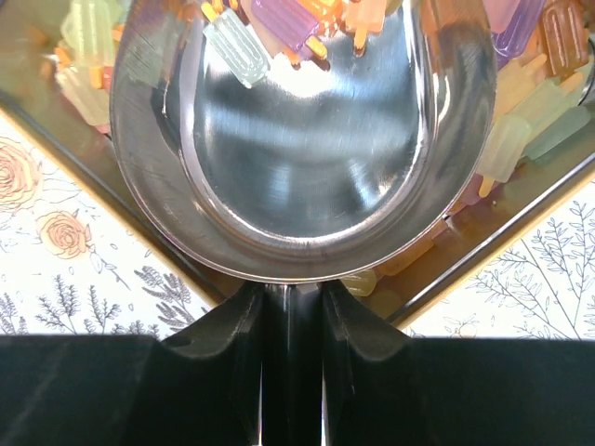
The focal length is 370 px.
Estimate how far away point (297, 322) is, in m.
0.114
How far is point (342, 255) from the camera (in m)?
0.115
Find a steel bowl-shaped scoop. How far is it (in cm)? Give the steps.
Pixel: (302, 177)
Opposite edges: (114, 141), (482, 141)
Size in pixels = 482 - 114 = 368 px
Actual size ~ 11.0 cm
Depth = focal length * actual size / size in pixels = 370 * 11.0 / 368 = 11.1 cm
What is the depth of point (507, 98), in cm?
15.7
